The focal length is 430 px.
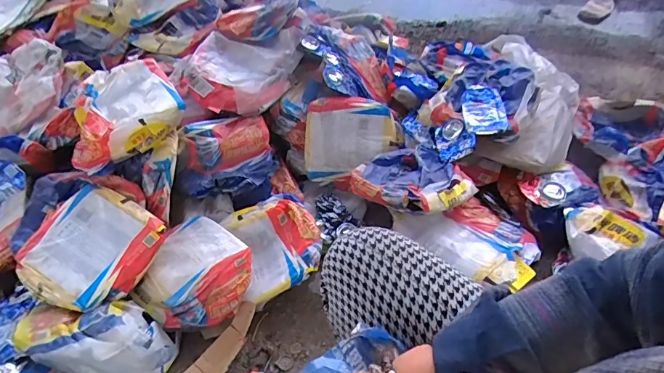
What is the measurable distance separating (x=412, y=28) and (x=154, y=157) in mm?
1254

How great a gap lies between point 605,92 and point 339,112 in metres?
0.880

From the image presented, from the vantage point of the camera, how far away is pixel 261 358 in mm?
905

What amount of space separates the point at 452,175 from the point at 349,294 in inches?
22.00

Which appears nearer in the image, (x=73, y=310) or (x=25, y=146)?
(x=73, y=310)

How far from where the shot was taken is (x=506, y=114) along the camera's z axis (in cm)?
107.1

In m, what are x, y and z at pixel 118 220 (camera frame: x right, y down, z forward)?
(-0.471, 0.076, 0.943)

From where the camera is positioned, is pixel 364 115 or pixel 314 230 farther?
pixel 364 115

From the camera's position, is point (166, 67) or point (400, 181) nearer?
point (400, 181)

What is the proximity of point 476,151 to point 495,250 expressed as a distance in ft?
0.961

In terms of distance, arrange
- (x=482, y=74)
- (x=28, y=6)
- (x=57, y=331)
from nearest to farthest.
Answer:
(x=57, y=331) < (x=482, y=74) < (x=28, y=6)

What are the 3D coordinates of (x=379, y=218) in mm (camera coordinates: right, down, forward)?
(123, 81, 1100)

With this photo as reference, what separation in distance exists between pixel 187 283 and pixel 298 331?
262 mm

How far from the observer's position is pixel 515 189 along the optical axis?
1.063 m

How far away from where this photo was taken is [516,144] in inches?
41.55

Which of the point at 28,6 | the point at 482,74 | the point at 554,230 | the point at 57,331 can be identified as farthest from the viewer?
the point at 28,6

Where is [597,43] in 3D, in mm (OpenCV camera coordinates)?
(1002, -539, 1613)

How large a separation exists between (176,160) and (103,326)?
0.379m

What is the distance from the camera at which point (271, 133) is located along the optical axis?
1124mm

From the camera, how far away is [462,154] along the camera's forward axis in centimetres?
103.5

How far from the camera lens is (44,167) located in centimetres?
111.5

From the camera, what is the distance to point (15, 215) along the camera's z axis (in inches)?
42.22

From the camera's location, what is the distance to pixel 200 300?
2.961 ft
